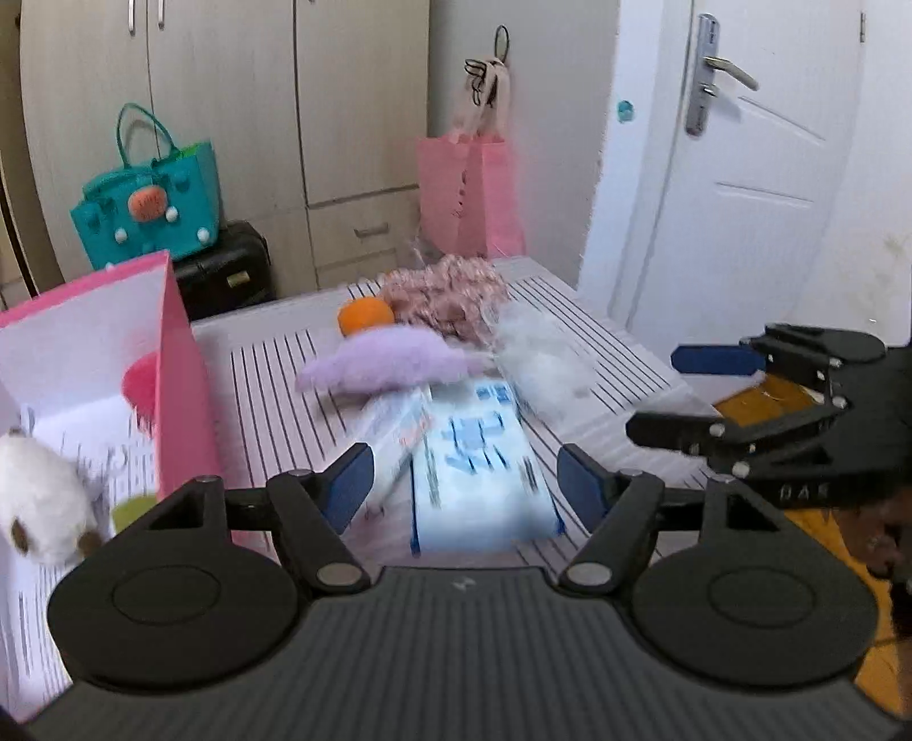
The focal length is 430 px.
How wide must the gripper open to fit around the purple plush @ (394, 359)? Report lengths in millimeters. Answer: 40 millimeters
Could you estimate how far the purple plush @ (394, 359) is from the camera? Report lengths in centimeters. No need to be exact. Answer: 25 centimeters
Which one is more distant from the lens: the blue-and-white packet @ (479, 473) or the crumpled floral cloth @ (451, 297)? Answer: the crumpled floral cloth
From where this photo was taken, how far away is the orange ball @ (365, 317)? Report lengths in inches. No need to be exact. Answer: 13 inches
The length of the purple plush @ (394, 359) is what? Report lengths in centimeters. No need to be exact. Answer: 10 centimeters
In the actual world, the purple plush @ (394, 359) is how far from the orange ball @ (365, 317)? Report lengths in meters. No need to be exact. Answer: 0.09 meters
